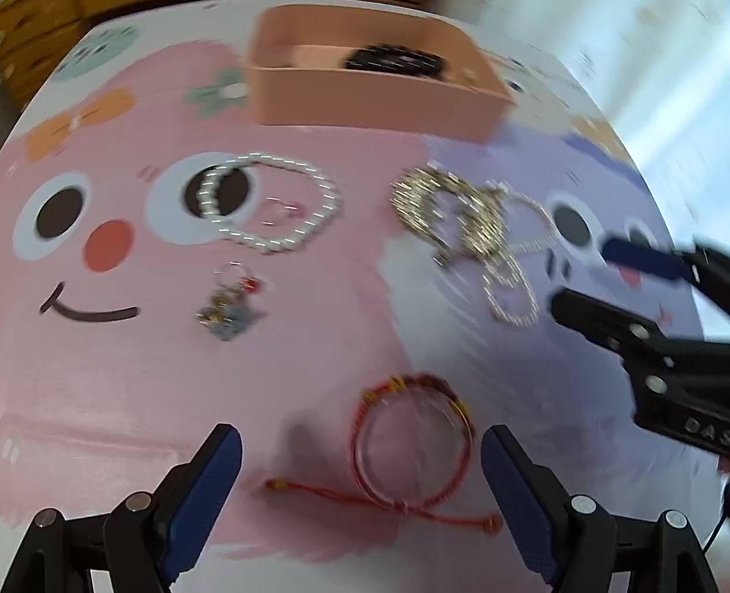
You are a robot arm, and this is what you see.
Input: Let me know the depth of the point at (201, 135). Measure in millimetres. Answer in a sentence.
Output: The point at (201, 135) lies at roughly 204 millimetres from the camera.
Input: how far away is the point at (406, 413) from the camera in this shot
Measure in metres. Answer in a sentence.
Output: The point at (406, 413) lies at roughly 0.160 metres from the camera.
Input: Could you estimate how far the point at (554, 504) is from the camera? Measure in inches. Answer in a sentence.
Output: The point at (554, 504) appears at a camera distance of 2.6 inches.
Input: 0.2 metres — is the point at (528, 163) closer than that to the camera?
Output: No
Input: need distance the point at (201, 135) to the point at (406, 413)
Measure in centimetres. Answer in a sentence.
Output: distance from the point at (201, 135) to the point at (406, 413) is roughly 21.1 centimetres
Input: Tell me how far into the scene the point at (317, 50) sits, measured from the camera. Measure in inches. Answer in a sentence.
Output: The point at (317, 50) lies at roughly 10.4 inches from the camera.
